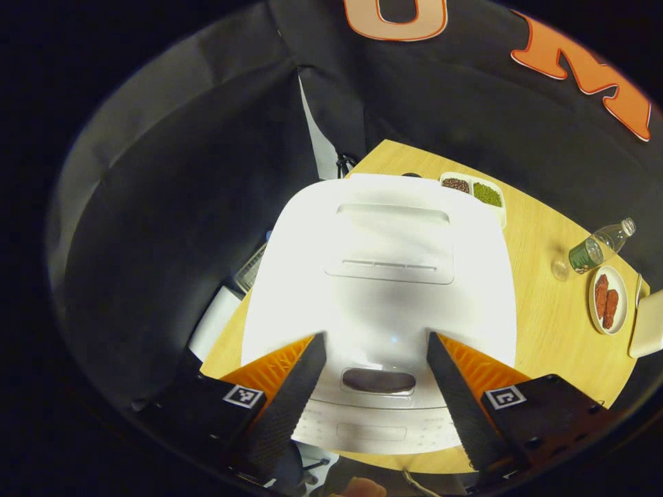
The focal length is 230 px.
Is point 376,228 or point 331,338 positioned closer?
point 331,338

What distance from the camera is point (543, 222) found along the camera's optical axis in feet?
1.15

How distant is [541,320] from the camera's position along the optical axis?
25.1 centimetres

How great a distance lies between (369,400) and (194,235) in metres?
0.74

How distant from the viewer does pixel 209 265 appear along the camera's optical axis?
80.6 cm

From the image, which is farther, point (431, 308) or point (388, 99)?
point (388, 99)

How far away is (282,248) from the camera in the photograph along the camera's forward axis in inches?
8.02

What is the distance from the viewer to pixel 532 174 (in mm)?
364

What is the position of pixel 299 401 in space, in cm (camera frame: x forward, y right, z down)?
(9.3, -2.3, 9.4)

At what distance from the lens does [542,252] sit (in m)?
0.32

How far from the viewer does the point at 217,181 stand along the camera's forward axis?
626 millimetres

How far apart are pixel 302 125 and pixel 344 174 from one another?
0.42 metres

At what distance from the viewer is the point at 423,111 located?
0.47m

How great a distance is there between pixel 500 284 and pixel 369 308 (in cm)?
11.7

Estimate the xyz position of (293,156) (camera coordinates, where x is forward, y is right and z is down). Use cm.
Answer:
(91.0, -18.8, -46.5)

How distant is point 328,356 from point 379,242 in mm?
117

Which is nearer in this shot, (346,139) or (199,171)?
(199,171)
